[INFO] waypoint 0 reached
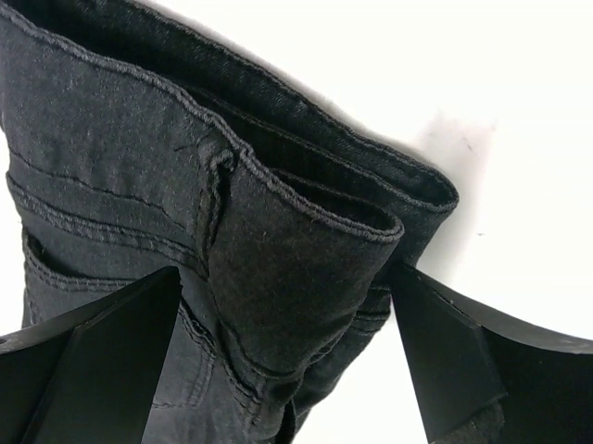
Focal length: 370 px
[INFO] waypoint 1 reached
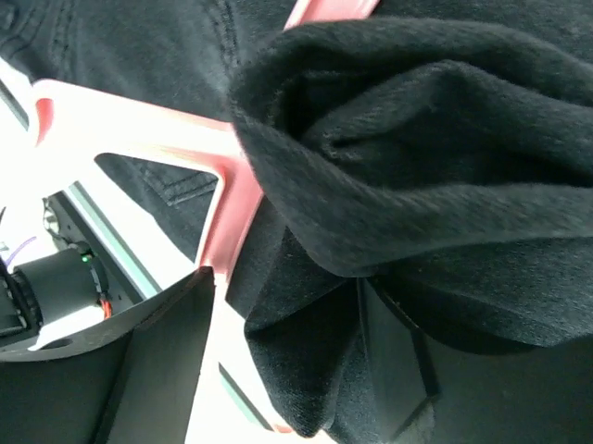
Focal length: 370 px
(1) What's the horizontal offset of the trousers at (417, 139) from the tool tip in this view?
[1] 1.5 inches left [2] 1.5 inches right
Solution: 2
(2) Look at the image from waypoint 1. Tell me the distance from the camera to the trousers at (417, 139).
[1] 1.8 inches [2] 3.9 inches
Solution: 2
